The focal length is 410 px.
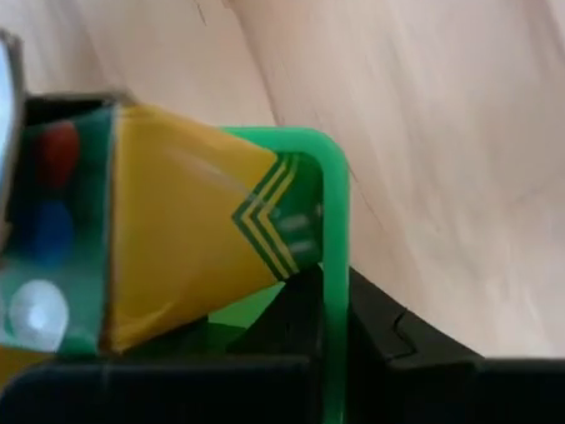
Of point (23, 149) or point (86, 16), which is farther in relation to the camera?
point (86, 16)

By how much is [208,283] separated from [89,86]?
10.88 inches

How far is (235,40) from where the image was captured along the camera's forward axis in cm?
23.7

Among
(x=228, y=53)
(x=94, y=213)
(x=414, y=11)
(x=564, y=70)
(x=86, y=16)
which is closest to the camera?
(x=94, y=213)

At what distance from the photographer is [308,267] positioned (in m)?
0.09

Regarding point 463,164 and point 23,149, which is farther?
point 463,164

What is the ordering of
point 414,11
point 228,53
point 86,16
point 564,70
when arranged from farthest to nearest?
point 86,16 → point 228,53 → point 414,11 → point 564,70

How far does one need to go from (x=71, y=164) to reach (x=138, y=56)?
24.0 centimetres

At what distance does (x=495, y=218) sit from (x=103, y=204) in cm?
18.2

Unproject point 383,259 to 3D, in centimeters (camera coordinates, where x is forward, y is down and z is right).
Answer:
(21.9, 2.6, 5.5)

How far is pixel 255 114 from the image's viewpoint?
23.9cm

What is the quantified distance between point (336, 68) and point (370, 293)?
16.0 centimetres

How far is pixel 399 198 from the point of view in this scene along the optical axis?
210 millimetres

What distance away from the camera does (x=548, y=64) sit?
171 mm

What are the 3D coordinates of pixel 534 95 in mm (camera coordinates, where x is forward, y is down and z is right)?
(175, -51, 111)

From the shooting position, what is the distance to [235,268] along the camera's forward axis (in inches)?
3.16

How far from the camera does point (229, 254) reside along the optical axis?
0.259 feet

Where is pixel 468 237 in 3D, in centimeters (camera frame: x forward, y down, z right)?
(19.7, 1.2, 9.1)

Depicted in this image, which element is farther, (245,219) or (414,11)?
(414,11)

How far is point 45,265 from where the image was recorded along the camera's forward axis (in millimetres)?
64

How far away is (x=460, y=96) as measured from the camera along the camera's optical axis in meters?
0.19

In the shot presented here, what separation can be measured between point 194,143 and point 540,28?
173 millimetres
